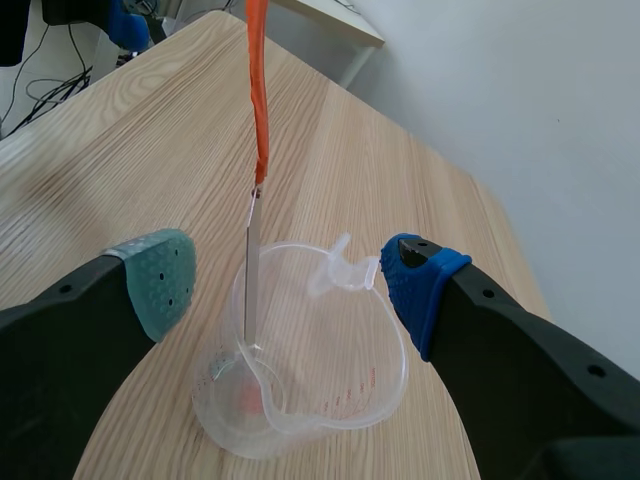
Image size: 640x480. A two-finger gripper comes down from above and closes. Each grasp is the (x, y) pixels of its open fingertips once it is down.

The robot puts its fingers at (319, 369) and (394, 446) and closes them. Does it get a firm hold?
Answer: Yes

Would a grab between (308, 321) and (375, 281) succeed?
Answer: Yes

